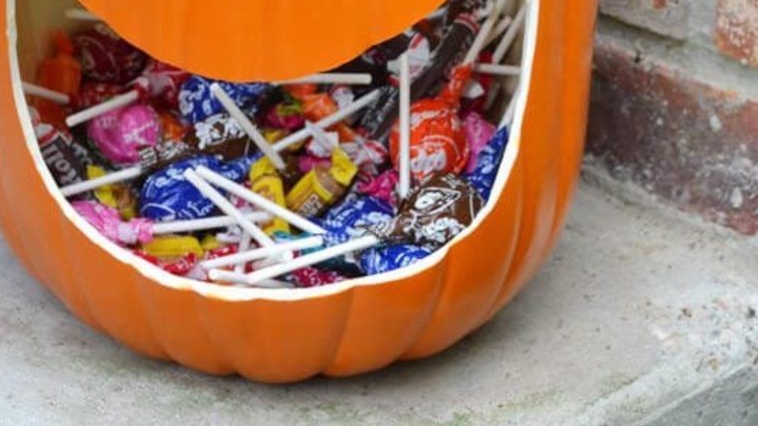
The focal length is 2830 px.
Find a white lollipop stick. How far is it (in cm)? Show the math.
Position in the image: (306, 259)
Endpoints: (209, 278), (379, 239)
Apparent size = √((379 - 209)² + (278 - 239)²) = 174 px
True size ≈ 8.5 cm
Depth = focal length × true size / apparent size = 2830 × 8.5 / 174 = 138.2 cm
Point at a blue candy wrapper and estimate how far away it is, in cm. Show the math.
Position in the image: (181, 192)
Endpoints: (139, 208), (250, 162)
Apparent size = √((250 - 139)² + (208 - 162)²) = 120 px
True size ≈ 6.2 cm
Depth = focal length × true size / apparent size = 2830 × 6.2 / 120 = 146.2 cm
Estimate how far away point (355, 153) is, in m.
1.495
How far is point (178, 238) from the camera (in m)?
1.433
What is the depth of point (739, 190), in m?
1.499
